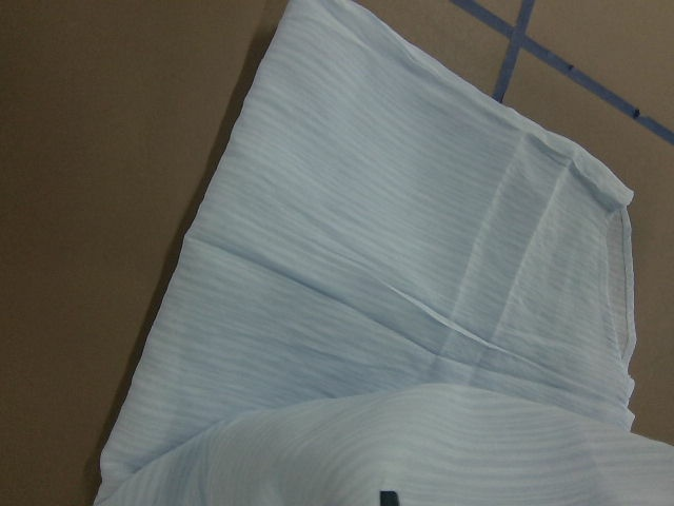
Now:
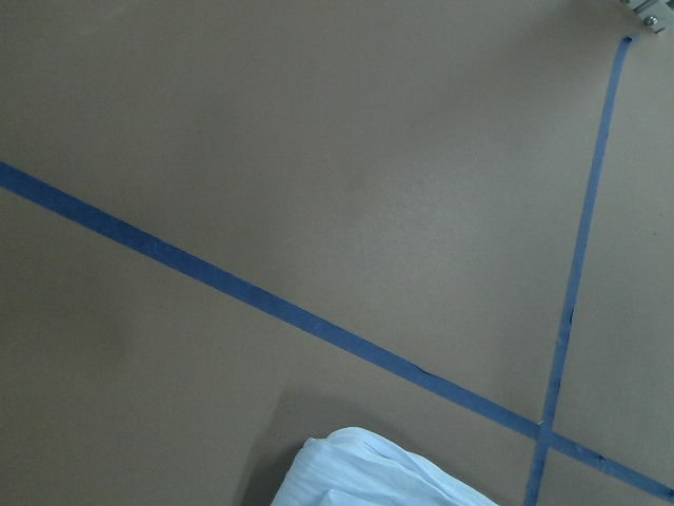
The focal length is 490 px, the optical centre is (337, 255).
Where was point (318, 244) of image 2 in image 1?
out of view
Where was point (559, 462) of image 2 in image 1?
[529, 59]
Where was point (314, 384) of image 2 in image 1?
out of view
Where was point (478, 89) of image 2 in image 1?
out of view
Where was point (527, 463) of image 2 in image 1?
[498, 53]
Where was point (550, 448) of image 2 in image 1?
[522, 48]
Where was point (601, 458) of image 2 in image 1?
[569, 64]
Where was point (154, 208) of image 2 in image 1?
out of view
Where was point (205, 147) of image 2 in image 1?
out of view
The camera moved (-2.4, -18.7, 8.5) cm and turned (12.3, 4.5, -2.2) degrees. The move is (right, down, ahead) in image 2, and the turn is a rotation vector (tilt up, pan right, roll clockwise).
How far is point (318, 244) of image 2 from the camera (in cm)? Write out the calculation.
In image 1: out of view, so can't triangulate
Depth by eye ≈ 26.5 cm
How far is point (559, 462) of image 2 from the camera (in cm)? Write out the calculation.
In image 1: (529, 59)
Lens distortion: small
Corrected for the turn = (529, 59) rotated by (-12.3, -4.5, 2.2) degrees = (481, 182)
Disparity in y = 182 − 462 = -280 px
Pixels from centre = 182 − 255 = -73 px
Depth = (focal length × move down − pixels from centre × move ahead) / disparity = (490 × (-18.7) − (-73) × 8.5) / (-280) = (-9163 − (-620.5)) / (-280) = -8542.5 / (-280) = 30.5 cm
